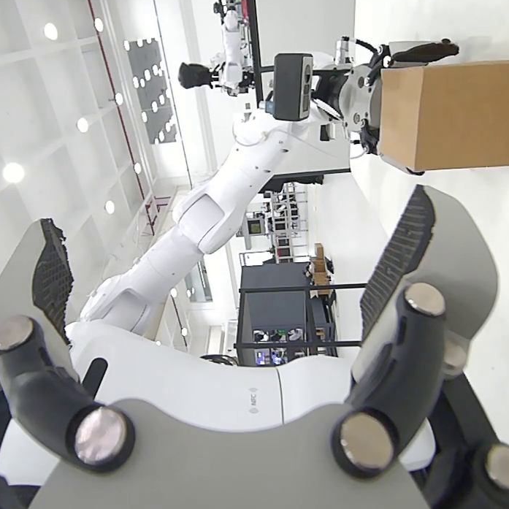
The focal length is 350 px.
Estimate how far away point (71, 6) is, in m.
5.912
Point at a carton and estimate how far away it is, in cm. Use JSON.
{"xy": [458, 112], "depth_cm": 26.5}
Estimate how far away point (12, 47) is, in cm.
458.9
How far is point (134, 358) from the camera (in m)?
0.520
